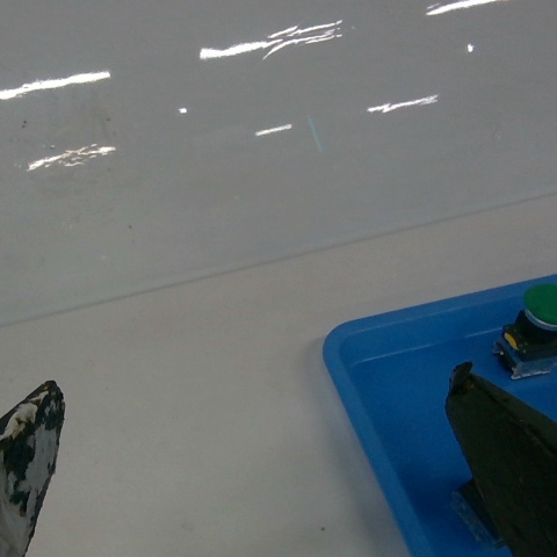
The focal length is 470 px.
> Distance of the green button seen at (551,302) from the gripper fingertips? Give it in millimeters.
Around 318 mm.
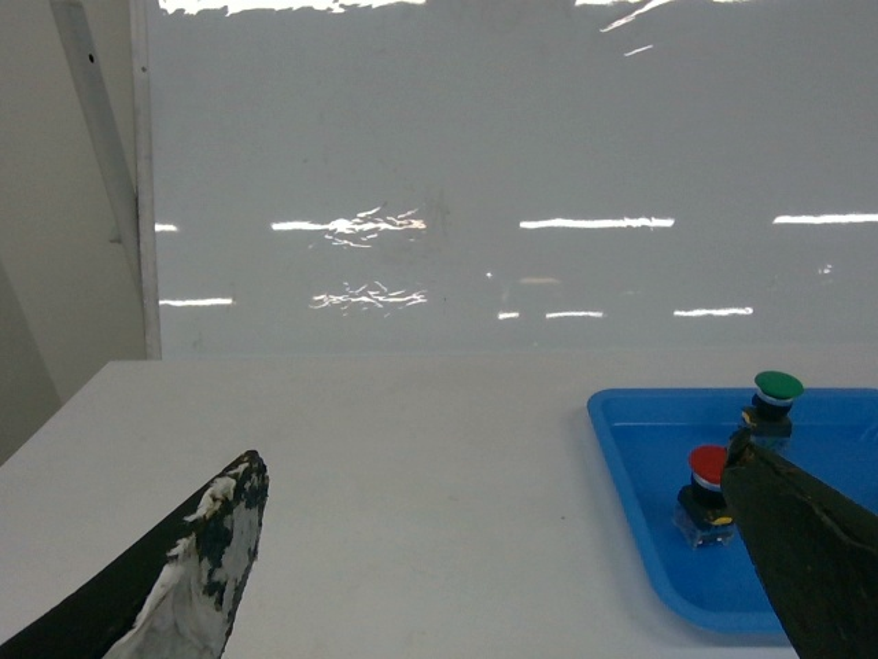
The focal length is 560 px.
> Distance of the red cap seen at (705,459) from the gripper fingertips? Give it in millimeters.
Around 349 mm.
